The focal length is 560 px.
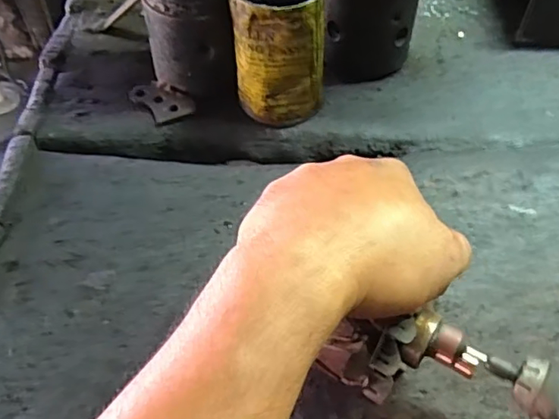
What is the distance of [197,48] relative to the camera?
482 millimetres

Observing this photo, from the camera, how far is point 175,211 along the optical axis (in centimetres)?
44.5

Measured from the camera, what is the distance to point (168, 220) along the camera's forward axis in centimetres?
43.9

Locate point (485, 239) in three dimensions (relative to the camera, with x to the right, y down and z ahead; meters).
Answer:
(0.160, 0.023, 0.426)

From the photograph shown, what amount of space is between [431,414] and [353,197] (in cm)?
15.7

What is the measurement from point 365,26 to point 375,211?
277mm

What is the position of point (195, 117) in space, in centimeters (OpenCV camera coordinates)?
(-7.3, -8.1, 50.4)

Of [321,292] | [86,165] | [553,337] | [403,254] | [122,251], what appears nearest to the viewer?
[321,292]

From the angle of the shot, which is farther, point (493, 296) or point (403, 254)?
point (493, 296)

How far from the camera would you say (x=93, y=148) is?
0.487 metres

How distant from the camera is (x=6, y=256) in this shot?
1.342 feet

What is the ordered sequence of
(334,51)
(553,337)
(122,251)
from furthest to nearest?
(334,51) > (122,251) > (553,337)

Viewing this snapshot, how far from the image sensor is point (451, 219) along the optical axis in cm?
44.3

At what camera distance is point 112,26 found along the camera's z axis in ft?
1.899

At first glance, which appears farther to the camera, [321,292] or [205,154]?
[205,154]

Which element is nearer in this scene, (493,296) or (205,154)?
(493,296)

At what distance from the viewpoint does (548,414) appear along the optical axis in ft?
0.875

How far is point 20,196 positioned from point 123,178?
7.4 cm

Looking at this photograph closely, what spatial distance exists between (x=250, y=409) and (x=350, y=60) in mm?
379

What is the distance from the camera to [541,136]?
1.610 ft

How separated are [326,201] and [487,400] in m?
0.177

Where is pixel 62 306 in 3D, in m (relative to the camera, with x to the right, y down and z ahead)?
(-0.144, 0.065, 0.391)

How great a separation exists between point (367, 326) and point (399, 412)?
81 millimetres
